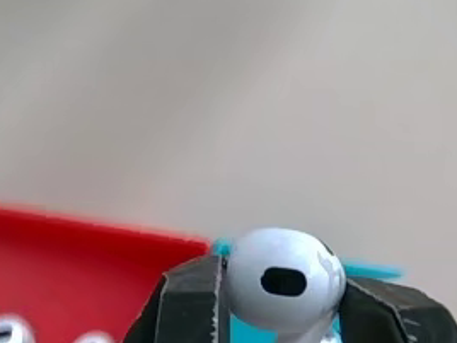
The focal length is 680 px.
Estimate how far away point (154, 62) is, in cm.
25.3
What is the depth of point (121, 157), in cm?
24.2
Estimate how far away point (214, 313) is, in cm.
7.7
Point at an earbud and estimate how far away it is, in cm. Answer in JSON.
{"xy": [282, 280], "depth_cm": 9.7}
